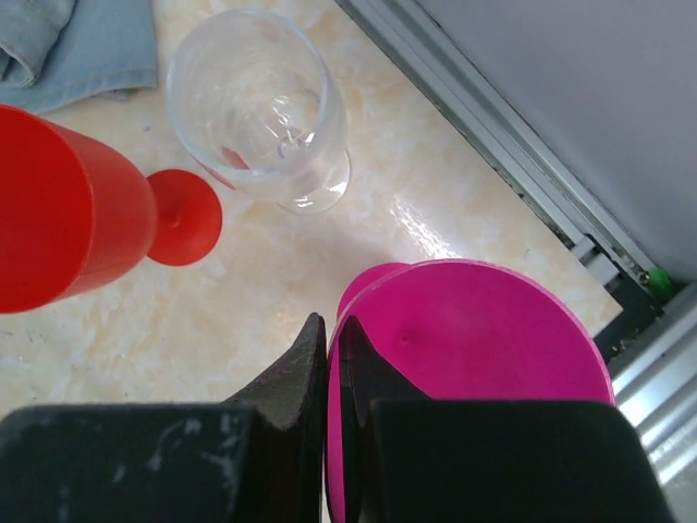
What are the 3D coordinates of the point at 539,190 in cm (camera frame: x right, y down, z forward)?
(15.5, -6.1, 34.3)

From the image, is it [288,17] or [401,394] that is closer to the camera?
[401,394]

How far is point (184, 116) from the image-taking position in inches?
6.21

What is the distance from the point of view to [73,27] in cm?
30.5

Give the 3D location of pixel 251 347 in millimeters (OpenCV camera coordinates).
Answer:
(-77, 65, 337)

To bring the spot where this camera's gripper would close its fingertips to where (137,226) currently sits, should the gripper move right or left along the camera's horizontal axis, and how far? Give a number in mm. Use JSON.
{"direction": "left", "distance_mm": 97}

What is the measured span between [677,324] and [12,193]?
434 mm

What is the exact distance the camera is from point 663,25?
0.210 meters

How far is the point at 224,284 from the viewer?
13.18 inches

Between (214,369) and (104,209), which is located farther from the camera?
(214,369)

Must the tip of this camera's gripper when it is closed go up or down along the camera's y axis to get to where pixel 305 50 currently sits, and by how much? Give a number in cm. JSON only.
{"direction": "up", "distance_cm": 9.8}

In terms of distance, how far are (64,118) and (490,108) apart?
1.113 ft

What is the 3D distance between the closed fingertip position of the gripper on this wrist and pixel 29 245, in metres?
0.140

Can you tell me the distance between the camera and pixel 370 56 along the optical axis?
0.321m

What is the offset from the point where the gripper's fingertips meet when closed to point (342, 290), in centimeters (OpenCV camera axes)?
(-0.1, 0.0, 18.4)

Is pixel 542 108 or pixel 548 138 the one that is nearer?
pixel 542 108

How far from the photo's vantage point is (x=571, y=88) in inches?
11.63

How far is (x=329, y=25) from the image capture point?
321 mm

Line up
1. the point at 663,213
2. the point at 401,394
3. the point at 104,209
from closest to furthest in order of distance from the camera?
the point at 401,394, the point at 104,209, the point at 663,213

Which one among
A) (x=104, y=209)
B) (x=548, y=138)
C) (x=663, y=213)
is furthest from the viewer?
(x=548, y=138)

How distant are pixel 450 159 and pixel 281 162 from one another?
20.4 cm

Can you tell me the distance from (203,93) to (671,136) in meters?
0.271

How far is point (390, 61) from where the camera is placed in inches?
12.66

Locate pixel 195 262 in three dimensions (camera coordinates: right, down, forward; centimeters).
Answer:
(-12.0, -0.2, 33.4)

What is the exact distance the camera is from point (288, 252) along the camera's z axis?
332 mm

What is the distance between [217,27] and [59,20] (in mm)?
242

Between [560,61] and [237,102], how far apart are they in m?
0.224
